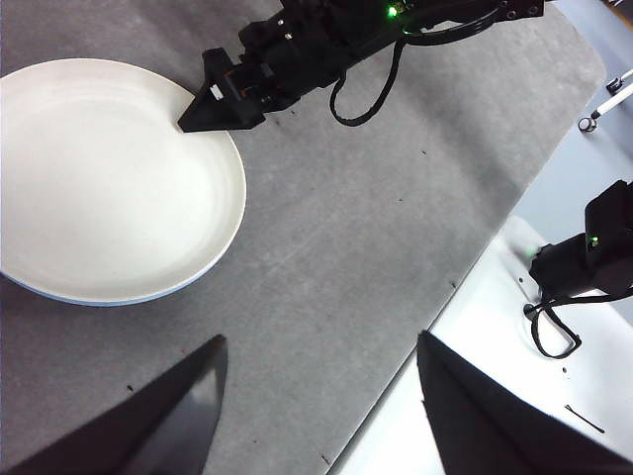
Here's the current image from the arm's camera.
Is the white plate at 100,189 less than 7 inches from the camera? No.
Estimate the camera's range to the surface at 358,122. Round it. About 19 inches.
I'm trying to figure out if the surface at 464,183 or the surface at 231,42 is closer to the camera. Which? The surface at 231,42.
